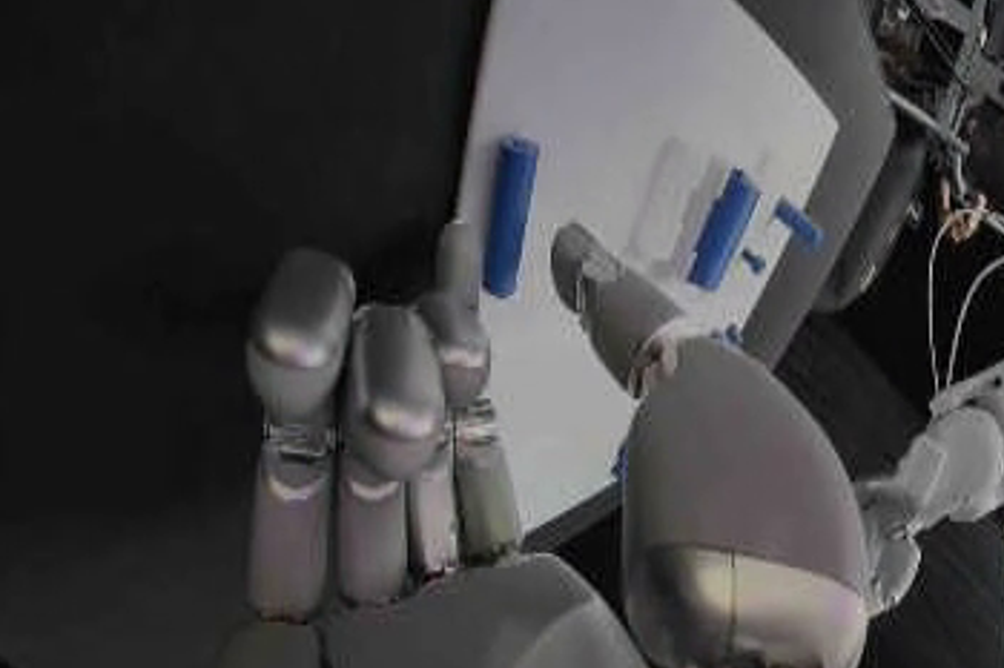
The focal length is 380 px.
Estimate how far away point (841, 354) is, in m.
2.008
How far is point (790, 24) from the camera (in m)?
0.181
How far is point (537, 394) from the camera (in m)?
0.232
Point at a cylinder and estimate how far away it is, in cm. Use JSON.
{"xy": [721, 225], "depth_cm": 20.2}
